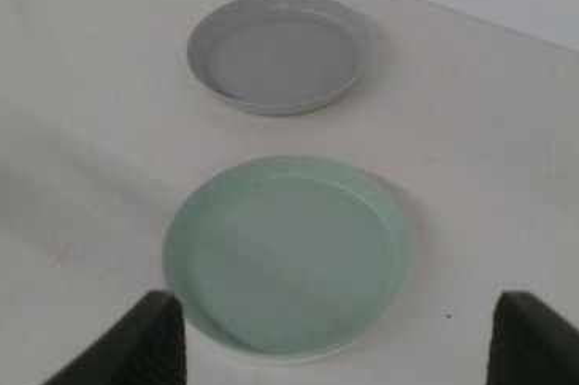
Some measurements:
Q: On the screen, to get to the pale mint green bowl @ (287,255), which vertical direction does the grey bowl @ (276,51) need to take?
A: down
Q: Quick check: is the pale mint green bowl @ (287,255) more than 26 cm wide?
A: nope
